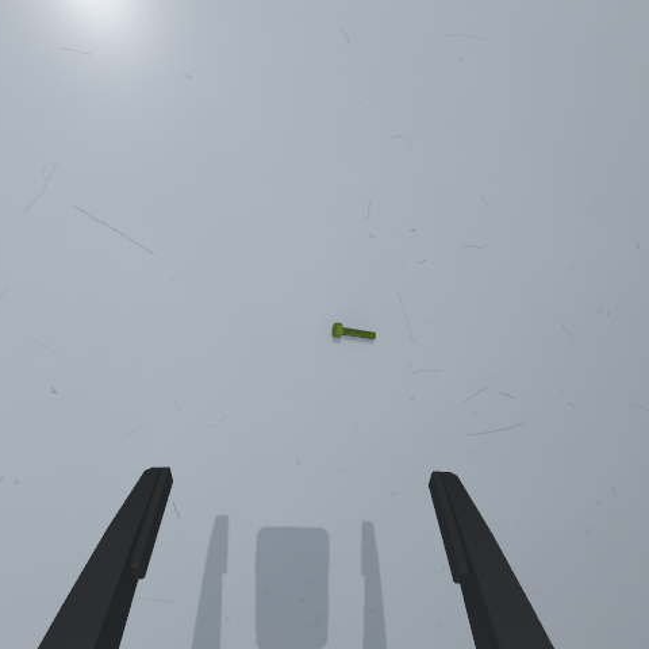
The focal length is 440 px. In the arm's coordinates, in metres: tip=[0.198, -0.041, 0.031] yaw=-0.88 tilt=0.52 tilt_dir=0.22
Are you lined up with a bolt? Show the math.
Bolt: pixel (350, 331)
Going straight down, the gripper lands at: (245, 369)
Offset right in the picture: about 0.052 m
Offset up in the picture: about 0.018 m
Picture right, in the arm's axes = (cos(yaw), sin(yaw)) = (cos(-0.88), sin(-0.88)) = (0.637, -0.771)
Picture up, in the arm's axes = (-sin(yaw), cos(yaw)) = (0.771, 0.637)
Move = offset right * picture right + offset up * picture up = 0.052 * (0.637, -0.771) + 0.018 * (0.771, 0.637) = (0.047, -0.029) m
Target = tip + move = (0.198, -0.041) + (0.047, -0.029) = (0.245, -0.070) m
Length of the move = sqrt(0.047^2 + (-0.029)^2) = 0.055 m
Lined up (within 0.02 m)? 0.055 >= 0.02, so no
